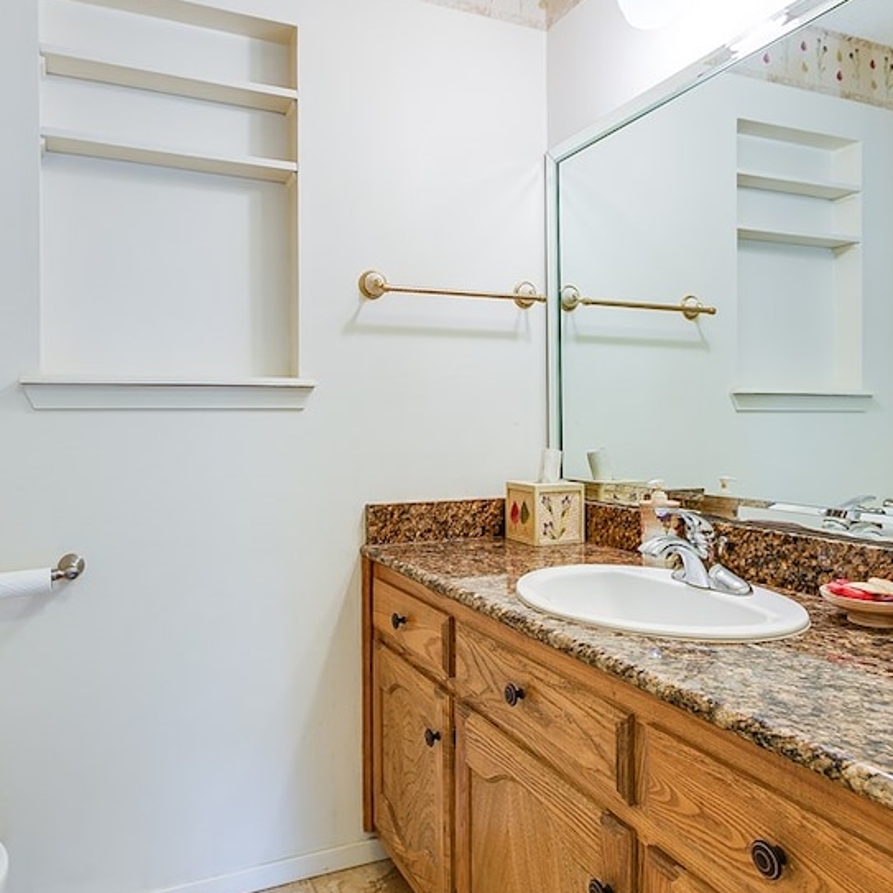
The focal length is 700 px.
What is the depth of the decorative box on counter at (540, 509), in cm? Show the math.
Opposite edges: (504, 513), (585, 513)
Actual size ≈ 21.1 cm
Size in pixels = 585 - 504 = 81 px
Distance = focal length · actual size / size in pixels = 700 · 21.1 / 81 = 182.3 cm
